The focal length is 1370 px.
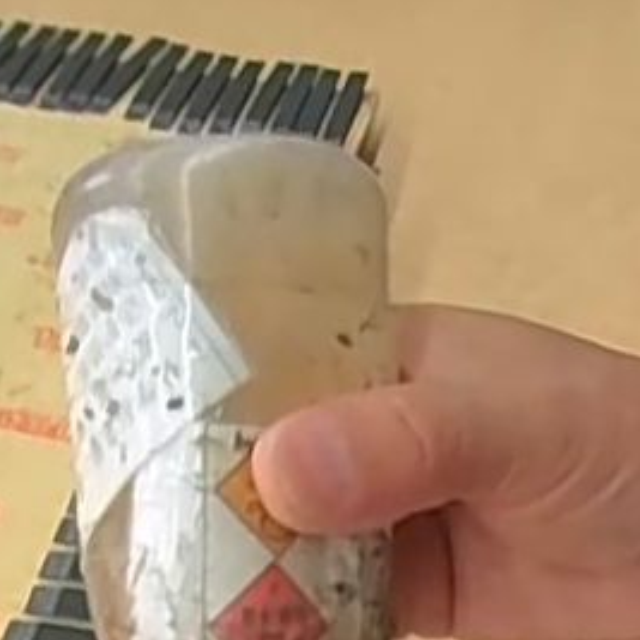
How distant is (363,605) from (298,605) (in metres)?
0.015

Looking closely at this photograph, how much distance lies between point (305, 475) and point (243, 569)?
0.019 metres

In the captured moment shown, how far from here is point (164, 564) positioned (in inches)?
9.33

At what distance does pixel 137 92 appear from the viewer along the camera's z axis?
56.9 cm

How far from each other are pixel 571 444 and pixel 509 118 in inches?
13.35

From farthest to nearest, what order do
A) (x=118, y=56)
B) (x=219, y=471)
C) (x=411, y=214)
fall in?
(x=118, y=56) > (x=411, y=214) > (x=219, y=471)

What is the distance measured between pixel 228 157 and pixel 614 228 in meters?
0.305

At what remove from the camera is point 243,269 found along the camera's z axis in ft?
0.793

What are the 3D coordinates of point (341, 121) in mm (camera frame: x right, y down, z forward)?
(9, -83, 569)

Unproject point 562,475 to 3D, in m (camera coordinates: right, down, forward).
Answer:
(0.045, 0.029, 0.257)

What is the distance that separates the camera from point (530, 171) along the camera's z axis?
55.3 cm

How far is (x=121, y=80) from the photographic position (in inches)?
22.75

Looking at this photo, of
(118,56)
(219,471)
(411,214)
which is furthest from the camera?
(118,56)

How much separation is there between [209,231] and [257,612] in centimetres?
6.5

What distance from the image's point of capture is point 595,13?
0.635 meters

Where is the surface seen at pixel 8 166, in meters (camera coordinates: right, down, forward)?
(-0.123, -0.061, 0.538)

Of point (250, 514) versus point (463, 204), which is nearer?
point (250, 514)

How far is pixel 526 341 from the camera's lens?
0.286 metres

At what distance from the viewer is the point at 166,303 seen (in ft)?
0.787

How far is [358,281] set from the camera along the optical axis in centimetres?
25.7

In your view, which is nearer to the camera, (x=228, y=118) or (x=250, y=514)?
(x=250, y=514)

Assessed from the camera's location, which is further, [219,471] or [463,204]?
[463,204]

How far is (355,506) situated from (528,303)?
0.287 meters
